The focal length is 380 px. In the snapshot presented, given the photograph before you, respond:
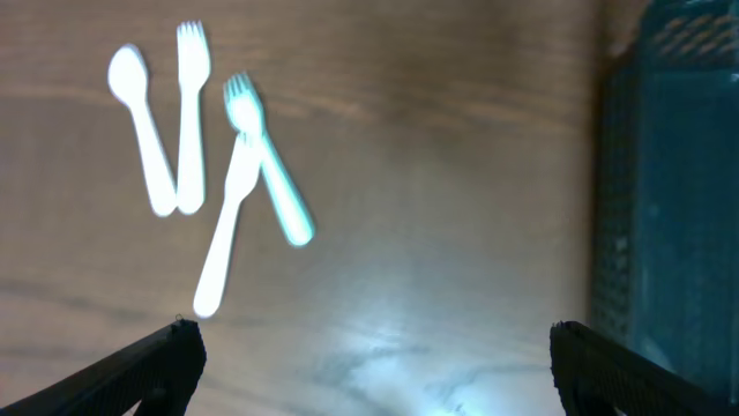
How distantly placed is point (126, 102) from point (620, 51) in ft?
1.393

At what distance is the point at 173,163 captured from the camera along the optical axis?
0.339 meters

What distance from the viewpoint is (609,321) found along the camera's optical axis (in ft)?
0.825

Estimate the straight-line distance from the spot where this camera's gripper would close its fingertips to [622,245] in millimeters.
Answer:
202

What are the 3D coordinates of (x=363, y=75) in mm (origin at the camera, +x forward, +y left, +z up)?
(315, 7, 112)

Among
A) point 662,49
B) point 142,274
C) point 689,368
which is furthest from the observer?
point 142,274

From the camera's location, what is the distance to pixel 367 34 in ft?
1.032

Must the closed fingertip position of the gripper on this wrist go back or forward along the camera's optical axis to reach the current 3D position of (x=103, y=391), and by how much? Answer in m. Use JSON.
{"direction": "back", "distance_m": 0.031}

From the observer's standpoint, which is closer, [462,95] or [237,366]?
[462,95]

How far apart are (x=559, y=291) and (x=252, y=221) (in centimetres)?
25.9

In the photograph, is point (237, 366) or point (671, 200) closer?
point (671, 200)

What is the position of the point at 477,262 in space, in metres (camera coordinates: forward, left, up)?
(0.300, -0.084, -0.043)

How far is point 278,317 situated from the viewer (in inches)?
12.73

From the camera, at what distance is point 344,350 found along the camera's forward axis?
31.5 cm

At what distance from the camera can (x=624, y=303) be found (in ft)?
0.728

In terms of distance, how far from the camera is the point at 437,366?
0.995ft

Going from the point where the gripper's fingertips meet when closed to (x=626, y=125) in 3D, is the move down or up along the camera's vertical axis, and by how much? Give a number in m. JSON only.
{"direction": "up", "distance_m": 0.085}

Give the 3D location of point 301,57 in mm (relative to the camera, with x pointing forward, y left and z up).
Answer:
(323, 61, 131)

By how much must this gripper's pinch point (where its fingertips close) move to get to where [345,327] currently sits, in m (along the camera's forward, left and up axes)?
(0.219, 0.021, -0.065)

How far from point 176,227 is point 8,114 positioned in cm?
21.2

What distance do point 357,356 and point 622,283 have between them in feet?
0.662

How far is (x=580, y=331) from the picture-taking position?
8.3 cm

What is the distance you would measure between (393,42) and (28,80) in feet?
1.173

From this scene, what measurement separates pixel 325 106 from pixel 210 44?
0.403ft

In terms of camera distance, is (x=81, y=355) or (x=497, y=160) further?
(x=81, y=355)

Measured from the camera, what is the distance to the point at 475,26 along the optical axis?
302 millimetres

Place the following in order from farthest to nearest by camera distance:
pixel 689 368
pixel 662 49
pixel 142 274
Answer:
pixel 142 274, pixel 689 368, pixel 662 49
